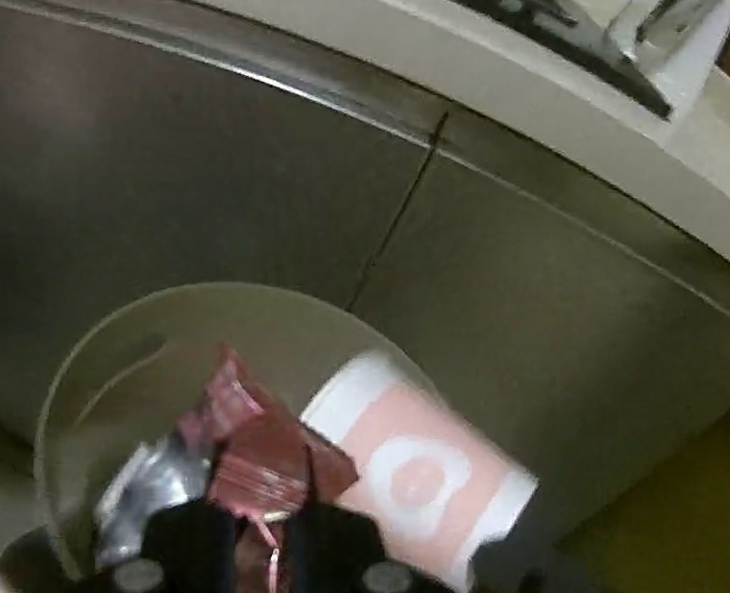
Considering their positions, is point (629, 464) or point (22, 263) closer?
point (22, 263)

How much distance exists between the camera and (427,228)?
1.336ft

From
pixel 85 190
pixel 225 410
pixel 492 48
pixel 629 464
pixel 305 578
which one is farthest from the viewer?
pixel 629 464

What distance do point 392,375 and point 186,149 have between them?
24.8cm

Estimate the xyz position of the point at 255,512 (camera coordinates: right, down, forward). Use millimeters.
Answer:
(-21, 44, 115)

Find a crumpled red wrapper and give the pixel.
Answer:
[259,450]

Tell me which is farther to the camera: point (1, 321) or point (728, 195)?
point (1, 321)

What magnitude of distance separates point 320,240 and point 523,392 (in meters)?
0.22

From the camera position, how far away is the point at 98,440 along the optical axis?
28.7cm

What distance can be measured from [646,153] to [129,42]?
337mm

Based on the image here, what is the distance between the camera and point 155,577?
7.3cm

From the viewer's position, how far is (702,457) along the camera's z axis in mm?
500

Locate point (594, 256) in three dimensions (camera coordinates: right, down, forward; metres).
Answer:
(0.165, -0.030, 0.401)

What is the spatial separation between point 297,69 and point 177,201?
5.42 inches

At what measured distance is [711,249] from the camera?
1.249 feet

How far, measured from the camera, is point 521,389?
491mm

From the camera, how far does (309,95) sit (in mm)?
357

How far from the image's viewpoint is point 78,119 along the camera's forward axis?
1.247 feet
